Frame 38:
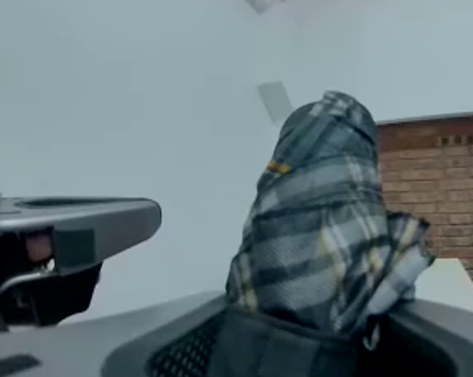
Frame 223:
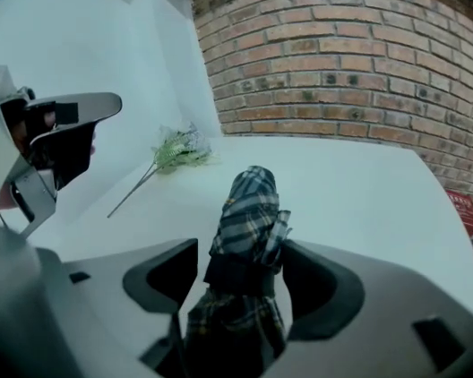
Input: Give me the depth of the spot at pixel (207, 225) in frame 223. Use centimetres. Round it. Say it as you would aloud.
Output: Nineteen centimetres.
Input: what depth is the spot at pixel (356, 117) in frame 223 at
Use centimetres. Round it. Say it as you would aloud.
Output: Thirty-six centimetres.
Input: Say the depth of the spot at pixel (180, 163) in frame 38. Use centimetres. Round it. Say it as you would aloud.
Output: Eighty-six centimetres.
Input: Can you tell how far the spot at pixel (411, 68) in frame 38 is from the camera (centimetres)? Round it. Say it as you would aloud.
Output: Ninety-five centimetres.
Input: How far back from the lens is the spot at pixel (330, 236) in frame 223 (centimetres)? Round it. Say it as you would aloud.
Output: Fourteen centimetres.
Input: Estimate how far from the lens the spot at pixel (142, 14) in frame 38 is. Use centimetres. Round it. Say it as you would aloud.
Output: Seventy-one centimetres.
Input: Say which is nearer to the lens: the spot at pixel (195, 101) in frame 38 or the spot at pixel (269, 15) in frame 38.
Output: The spot at pixel (195, 101) in frame 38.
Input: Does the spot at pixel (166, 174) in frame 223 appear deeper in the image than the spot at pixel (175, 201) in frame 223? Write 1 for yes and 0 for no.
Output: 1
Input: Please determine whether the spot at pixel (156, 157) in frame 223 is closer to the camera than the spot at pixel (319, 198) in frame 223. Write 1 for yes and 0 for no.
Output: 0
